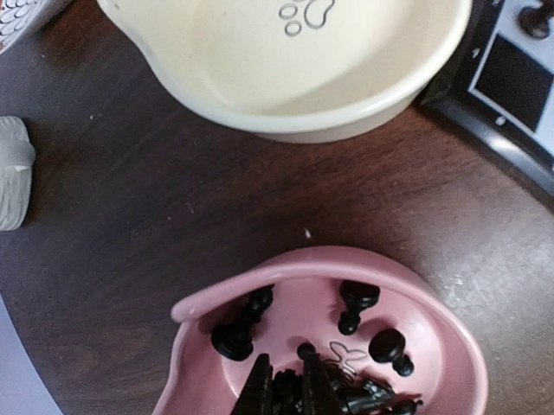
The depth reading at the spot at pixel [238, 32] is 11 cm.
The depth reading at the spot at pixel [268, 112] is 11 cm.
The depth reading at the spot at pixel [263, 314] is 12 cm.
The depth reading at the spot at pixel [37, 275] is 19 cm.
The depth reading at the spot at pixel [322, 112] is 8 cm.
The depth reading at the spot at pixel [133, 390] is 17 cm.
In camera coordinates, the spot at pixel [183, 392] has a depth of 10 cm.
